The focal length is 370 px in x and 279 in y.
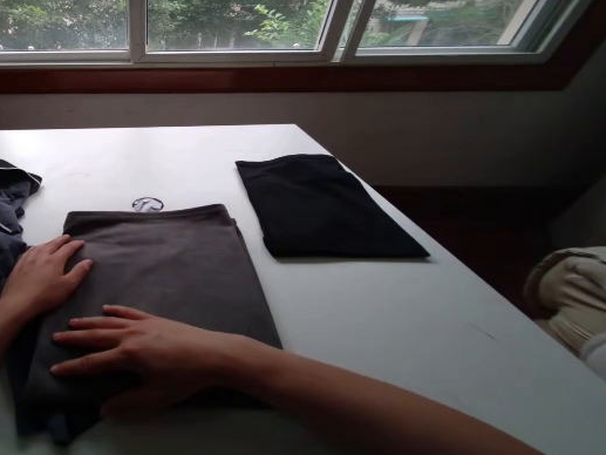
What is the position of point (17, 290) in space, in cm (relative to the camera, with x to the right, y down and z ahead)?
(-32.6, 11.8, 38.8)

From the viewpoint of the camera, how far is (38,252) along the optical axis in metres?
0.452

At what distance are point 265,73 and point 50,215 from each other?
1.205 m

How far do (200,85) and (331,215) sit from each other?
1077 mm

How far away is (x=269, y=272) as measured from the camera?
593 millimetres

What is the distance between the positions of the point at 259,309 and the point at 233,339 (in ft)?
0.376

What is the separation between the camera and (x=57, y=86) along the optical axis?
110.8 cm

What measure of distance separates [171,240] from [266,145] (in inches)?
19.79

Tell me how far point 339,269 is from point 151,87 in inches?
46.90

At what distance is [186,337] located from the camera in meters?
0.397

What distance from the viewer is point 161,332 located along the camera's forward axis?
396 mm

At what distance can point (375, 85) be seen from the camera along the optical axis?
174.0 cm

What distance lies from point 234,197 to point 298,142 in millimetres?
359

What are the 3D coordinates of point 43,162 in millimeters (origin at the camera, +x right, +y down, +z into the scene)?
(-562, -174, 697)

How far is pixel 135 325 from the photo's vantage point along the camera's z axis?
405 mm

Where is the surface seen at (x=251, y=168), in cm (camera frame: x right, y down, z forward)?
(-9.6, -16.3, 82.9)

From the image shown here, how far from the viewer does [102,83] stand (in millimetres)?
1175

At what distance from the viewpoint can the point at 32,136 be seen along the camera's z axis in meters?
0.804
